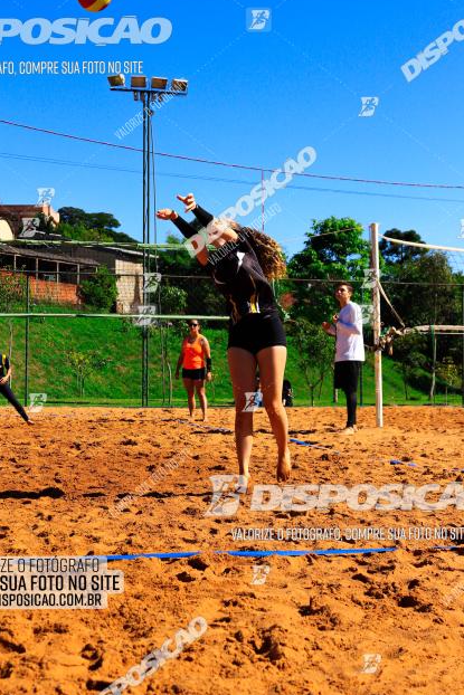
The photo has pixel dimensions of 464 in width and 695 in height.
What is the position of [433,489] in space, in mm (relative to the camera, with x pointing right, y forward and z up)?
(1644, 6198, -1166)

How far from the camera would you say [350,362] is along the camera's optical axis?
34.6 feet

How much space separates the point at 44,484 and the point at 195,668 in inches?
148

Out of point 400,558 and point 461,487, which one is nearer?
point 400,558

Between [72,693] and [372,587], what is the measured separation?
171cm

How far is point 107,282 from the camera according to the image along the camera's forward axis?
25921 millimetres

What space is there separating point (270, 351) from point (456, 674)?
286 centimetres

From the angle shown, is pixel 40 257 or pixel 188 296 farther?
pixel 40 257

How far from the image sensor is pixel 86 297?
25223 mm

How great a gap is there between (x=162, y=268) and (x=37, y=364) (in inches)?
558

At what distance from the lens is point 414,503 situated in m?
5.65

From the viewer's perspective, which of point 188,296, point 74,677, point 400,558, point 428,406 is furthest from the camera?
point 188,296

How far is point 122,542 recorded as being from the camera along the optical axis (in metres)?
4.38

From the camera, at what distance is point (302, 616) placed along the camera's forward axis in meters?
3.39

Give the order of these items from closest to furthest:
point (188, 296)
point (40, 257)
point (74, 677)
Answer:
point (74, 677)
point (188, 296)
point (40, 257)

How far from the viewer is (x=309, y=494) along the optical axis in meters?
5.89

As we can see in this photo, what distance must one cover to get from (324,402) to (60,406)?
887 centimetres

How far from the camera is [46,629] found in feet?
10.3

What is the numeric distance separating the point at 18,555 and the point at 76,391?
19.3m

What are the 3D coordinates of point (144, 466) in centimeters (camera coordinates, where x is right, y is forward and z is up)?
(-86, 735, -117)

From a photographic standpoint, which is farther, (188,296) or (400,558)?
(188,296)

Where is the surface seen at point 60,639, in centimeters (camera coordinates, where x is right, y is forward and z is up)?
(-71, 306, -121)

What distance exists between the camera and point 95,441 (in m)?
9.31
